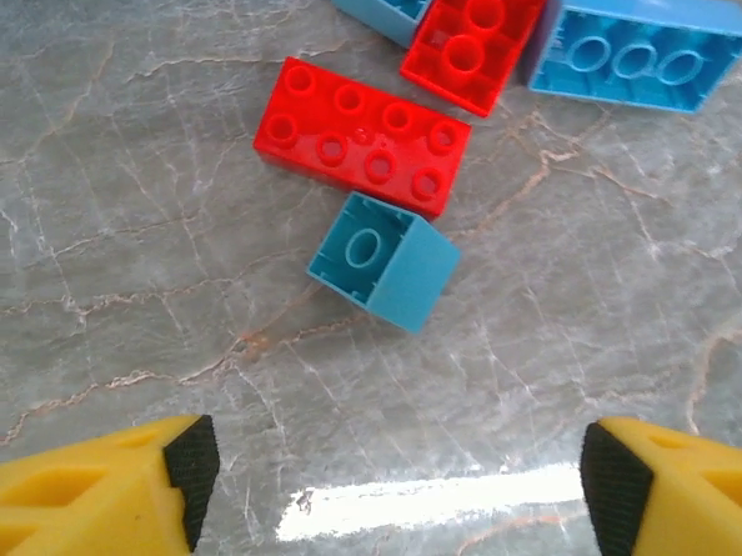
Which direction in the camera image, right or left, would you advise sending the gripper so it ends up nearer the long blue brick at (x=642, y=44)? Return JSON.
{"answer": "right"}

Suppose the picture were reflected as in a mirror. Where would the long blue brick at (x=642, y=44) sit relative to the gripper, left or right? Return JSON.
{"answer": "left"}

